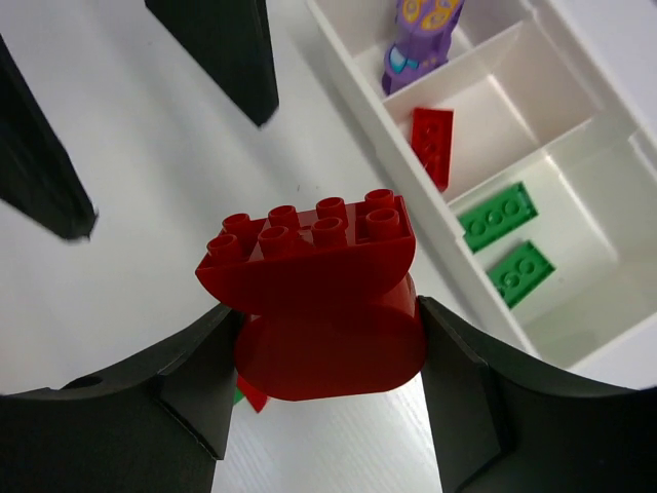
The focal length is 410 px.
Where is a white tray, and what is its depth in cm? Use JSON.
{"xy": [541, 122], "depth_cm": 32.9}
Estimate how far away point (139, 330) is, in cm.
33.7
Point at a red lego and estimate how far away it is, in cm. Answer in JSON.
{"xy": [320, 281], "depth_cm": 11.6}
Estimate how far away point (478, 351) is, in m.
0.093
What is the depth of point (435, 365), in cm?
12.0
